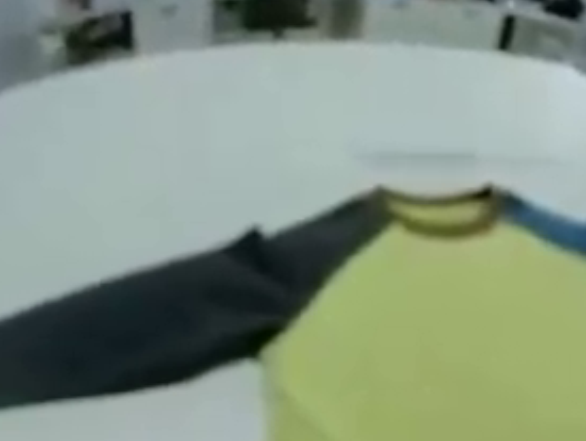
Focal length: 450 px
extra camera distance pixel (514,271) compared to pixel (173,346) = 0.054m
direct distance the white tabletop near (118,154)–the dark grey sleeve near (96,335) = 0.314m
the white tabletop near (118,154) depth (from camera) = 0.567m
Euclidean pixel (246,56)–pixel (514,271) = 0.747m
depth difference (pixel (293,241) farther than the dark grey sleeve near (96,335)) = 0.081m
pixel (246,56) camera depth = 0.921m
